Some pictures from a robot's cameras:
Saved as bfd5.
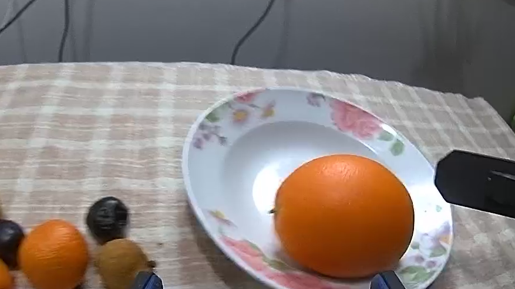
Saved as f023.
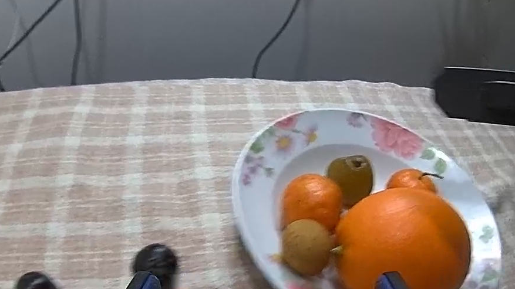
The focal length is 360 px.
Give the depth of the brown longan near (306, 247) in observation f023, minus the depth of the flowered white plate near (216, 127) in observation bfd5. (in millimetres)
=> -65 mm
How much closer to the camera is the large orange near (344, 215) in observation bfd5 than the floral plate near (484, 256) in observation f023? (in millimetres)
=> 36 mm
